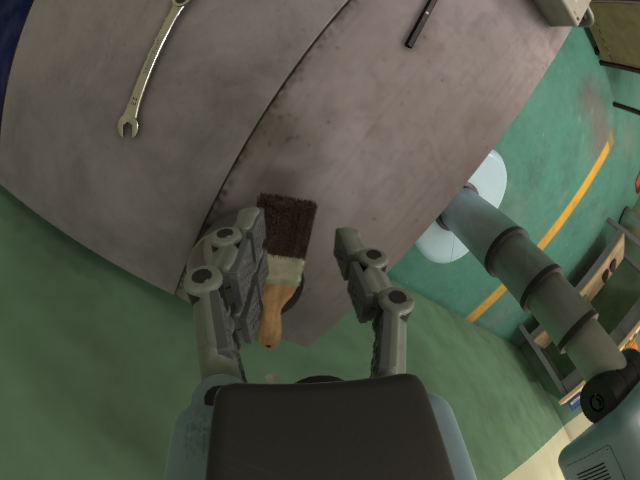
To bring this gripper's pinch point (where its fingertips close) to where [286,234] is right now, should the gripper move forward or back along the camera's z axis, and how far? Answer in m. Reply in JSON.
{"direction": "forward", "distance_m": 0.092}

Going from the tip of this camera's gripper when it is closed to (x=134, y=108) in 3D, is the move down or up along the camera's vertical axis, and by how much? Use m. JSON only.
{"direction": "up", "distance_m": 0.145}

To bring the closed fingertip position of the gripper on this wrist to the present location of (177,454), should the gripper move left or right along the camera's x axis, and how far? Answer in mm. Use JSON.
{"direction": "left", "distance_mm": 18}

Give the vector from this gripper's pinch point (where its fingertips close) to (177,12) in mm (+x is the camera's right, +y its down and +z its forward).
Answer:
(-128, -227, 15)

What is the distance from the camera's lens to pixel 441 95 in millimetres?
239

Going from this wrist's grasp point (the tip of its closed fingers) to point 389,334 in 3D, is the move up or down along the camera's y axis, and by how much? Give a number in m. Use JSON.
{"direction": "down", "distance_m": 0.028}

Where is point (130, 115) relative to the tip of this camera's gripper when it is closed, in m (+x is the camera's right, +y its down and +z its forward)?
(-0.193, -0.139, 0.063)

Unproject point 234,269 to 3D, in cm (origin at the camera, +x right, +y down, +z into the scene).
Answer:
(-3.1, 1.1, 9.3)

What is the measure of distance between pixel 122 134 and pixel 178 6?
0.150 meters

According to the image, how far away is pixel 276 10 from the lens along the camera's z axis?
181mm

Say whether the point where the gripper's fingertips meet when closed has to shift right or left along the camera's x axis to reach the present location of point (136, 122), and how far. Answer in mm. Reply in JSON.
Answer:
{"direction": "left", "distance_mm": 186}

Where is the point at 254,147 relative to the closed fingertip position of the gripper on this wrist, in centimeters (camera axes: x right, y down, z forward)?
(-5.7, -10.1, 11.0)

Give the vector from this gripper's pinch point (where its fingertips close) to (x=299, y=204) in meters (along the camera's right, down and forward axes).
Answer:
(-0.007, -0.036, 0.079)

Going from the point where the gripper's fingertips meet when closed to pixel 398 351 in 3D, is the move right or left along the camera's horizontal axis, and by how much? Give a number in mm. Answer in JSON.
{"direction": "right", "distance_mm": 37}

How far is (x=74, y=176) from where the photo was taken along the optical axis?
0.762 feet

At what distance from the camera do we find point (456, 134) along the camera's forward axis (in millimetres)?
264

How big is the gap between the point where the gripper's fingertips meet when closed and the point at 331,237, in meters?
0.179

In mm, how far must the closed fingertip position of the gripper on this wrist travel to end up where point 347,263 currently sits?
29
